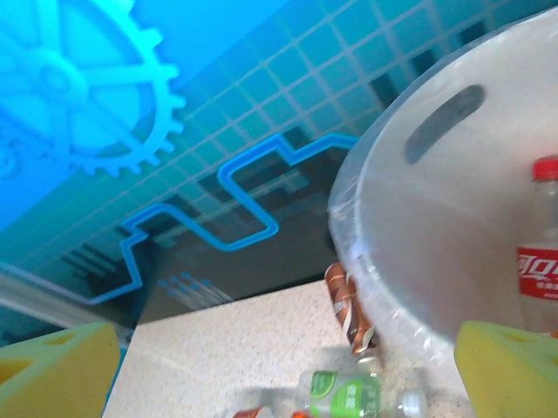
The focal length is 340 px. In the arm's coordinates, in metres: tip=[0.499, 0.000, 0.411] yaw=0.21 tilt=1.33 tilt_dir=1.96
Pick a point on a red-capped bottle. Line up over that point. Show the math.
Red-capped bottle: at (541, 261)
Spot straight below the gripper: below the picture
Error right in the picture ≈ 0.099 m
Error up in the picture ≈ 0.147 m
Picture right, in the arm's axes = (cos(yaw), sin(yaw)) = (cos(0.21), sin(0.21)) = (0.978, 0.208)
Picture up, in the arm's axes = (-sin(yaw), cos(yaw)) = (-0.208, 0.978)
Move = error right * picture right + error up * picture up = 0.099 * (0.978, 0.208) + 0.147 * (-0.208, 0.978) = (0.066, 0.164) m
Target = tip + move = (0.499, 0.000) + (0.066, 0.164) = (0.565, 0.164) m
Length of the move = sqrt(0.066^2 + 0.164^2) = 0.177 m
Already lined up (within 0.02 m)? 0.177 >= 0.02, so no
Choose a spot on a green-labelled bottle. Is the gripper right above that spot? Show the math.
Green-labelled bottle: at (348, 392)
Spot straight below the gripper: below the picture
Error right in the picture ≈ -0.146 m
Error up in the picture ≈ 0.110 m
Picture right, in the arm's axes = (cos(yaw), sin(yaw)) = (cos(0.21), sin(0.21)) = (0.978, 0.208)
Picture up, in the arm's axes = (-sin(yaw), cos(yaw)) = (-0.208, 0.978)
Move = error right * picture right + error up * picture up = -0.146 * (0.978, 0.208) + 0.110 * (-0.208, 0.978) = (-0.166, 0.077) m
Target = tip + move = (0.499, 0.000) + (-0.166, 0.077) = (0.333, 0.077) m
Length of the move = sqrt((-0.166)^2 + 0.077^2) = 0.183 m
Lined up (within 0.02 m)? 0.183 >= 0.02, so no
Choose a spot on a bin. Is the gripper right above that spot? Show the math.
Bin: at (362, 278)
Spot straight below the gripper: below the picture
Error right in the picture ≈ -0.012 m
Error up in the picture ≈ 0.084 m
Picture right, in the arm's axes = (cos(yaw), sin(yaw)) = (cos(0.21), sin(0.21)) = (0.978, 0.208)
Picture up, in the arm's axes = (-sin(yaw), cos(yaw)) = (-0.208, 0.978)
Move = error right * picture right + error up * picture up = -0.012 * (0.978, 0.208) + 0.084 * (-0.208, 0.978) = (-0.029, 0.080) m
Target = tip + move = (0.499, 0.000) + (-0.029, 0.080) = (0.470, 0.080) m
Length of the move = sqrt((-0.029)^2 + 0.080^2) = 0.085 m
Lined up (within 0.02 m)? 0.085 >= 0.02, so no
